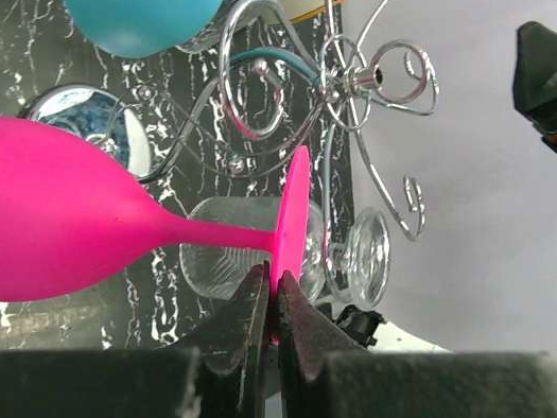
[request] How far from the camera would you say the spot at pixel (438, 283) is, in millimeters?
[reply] Approximately 855 millimeters.
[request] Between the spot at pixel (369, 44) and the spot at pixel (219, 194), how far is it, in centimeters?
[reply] Approximately 56.7 centimeters.
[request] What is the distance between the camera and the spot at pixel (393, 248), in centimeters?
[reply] Approximately 91.4 centimeters.
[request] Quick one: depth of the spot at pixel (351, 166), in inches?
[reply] Approximately 36.1 inches.
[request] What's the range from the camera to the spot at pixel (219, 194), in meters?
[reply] Approximately 0.599 meters.
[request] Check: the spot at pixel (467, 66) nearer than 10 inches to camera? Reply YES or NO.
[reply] NO.
